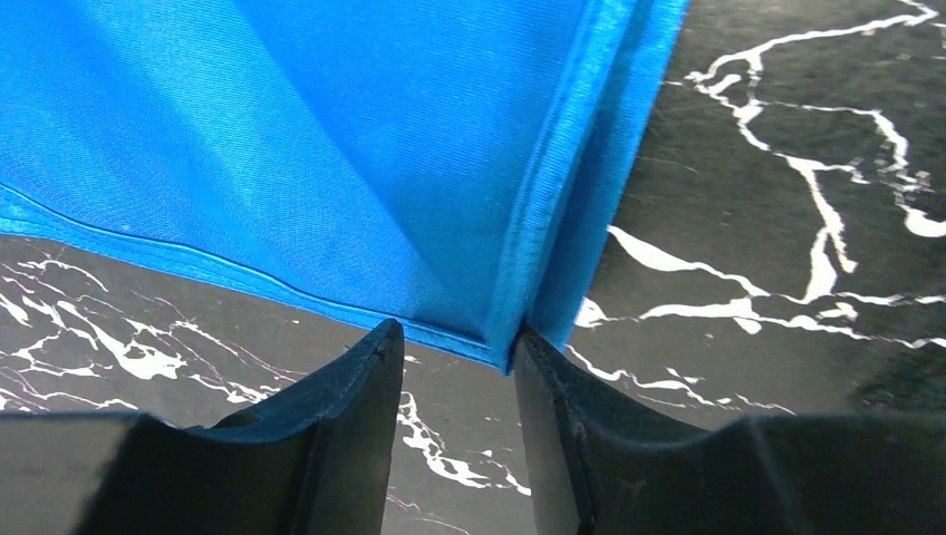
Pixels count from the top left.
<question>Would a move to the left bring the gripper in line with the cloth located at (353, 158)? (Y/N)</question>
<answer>Y</answer>
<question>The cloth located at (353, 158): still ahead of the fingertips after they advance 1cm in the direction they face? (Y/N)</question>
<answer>Y</answer>
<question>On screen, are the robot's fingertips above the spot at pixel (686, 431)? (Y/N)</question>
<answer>Y</answer>
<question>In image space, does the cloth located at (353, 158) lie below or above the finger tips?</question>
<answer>above</answer>
